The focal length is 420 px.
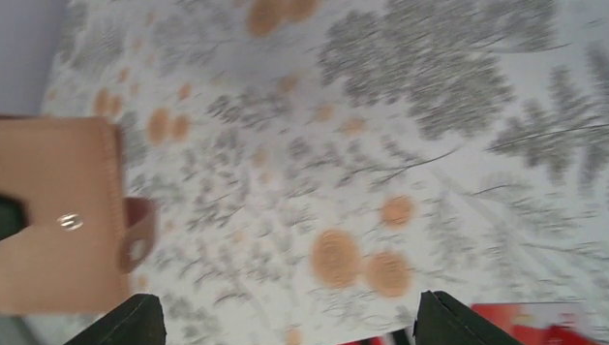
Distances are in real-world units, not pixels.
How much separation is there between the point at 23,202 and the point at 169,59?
0.29m

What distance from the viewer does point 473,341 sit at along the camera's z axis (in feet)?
0.23

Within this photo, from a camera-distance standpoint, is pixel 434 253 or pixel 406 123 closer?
pixel 434 253

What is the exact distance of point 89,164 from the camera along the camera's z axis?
0.19m

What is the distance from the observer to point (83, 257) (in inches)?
7.85

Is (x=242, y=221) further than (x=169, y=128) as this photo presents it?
No

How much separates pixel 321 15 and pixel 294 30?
2.7 cm

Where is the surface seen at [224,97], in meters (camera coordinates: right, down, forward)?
(-0.074, -0.069, 0.379)

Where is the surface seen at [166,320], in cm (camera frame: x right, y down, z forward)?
(-13.0, 13.9, 38.5)

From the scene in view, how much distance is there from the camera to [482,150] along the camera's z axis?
23.7cm

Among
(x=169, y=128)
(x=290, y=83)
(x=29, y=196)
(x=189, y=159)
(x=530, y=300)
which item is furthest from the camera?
(x=169, y=128)

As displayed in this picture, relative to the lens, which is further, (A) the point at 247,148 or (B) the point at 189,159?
(B) the point at 189,159

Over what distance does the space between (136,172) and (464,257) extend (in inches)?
13.96

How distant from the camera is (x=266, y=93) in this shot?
347 millimetres

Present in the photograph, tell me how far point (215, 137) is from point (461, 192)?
8.82 inches

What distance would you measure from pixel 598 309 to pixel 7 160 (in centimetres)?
28.1

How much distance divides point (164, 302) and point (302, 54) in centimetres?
26.1

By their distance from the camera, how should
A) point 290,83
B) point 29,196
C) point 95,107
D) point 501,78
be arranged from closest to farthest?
point 29,196 < point 501,78 < point 290,83 < point 95,107

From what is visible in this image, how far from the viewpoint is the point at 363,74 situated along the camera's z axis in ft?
0.96

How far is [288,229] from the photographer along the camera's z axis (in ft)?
1.02

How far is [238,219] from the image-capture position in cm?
34.6

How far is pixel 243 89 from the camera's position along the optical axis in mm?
364

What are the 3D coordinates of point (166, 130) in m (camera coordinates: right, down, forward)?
(-0.146, -0.044, 0.430)
